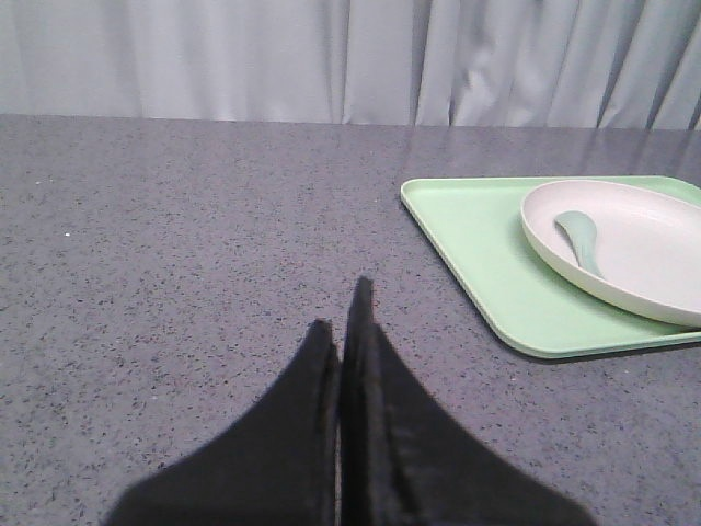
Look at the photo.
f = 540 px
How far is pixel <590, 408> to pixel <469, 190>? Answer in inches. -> approximately 12.1 inches
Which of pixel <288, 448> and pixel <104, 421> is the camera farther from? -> pixel <104, 421>
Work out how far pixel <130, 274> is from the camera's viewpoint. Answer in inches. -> approximately 16.1 inches
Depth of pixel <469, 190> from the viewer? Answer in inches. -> approximately 23.7 inches
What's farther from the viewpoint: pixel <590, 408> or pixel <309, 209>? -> pixel <309, 209>
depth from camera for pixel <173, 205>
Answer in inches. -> approximately 19.9 inches
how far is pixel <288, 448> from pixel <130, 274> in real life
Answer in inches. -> approximately 14.8 inches
